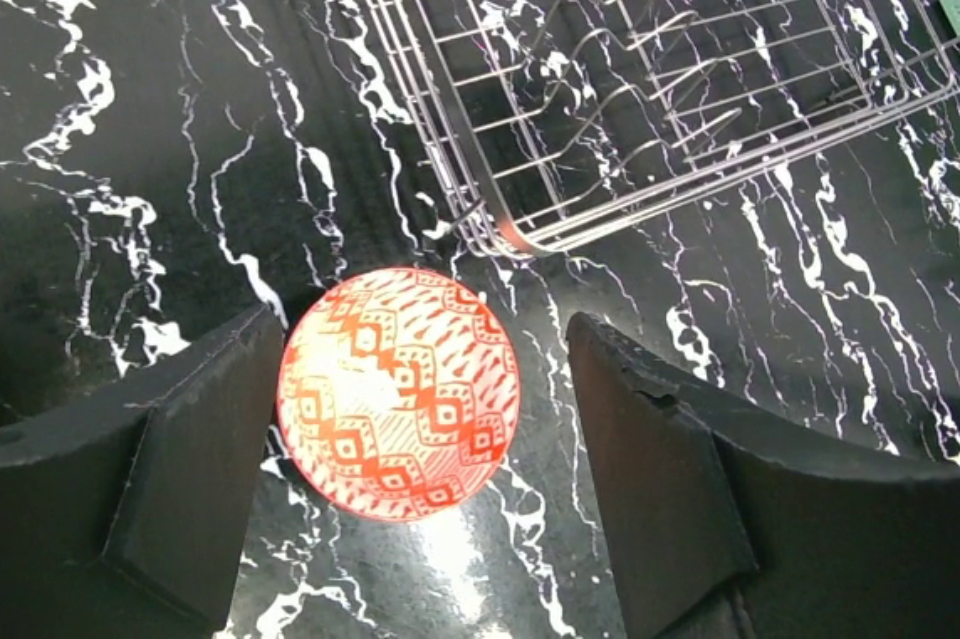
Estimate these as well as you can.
(1) Quick one: depth of the red-patterned bowl at (396, 393)?
Solution: 297 mm or so.
(2) From the wrist camera, does the red-patterned bowl at (396, 393) show up left or right of the gripper?
Solution: The red-patterned bowl at (396, 393)? left.
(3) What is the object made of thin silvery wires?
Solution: It is a metal wire rack, like a dish rack.
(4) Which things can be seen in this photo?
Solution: A round patterned dish, a metal wire rack and two dark gripper fingers are in view on a marbled surface.
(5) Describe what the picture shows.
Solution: Seen from above, a round dish with a red and white geometric pattern lies between two dark gripper fingers on a black surface with white veins, near a metal wire rack.
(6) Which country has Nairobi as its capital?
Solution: Nairobi is the capital of Kenya.
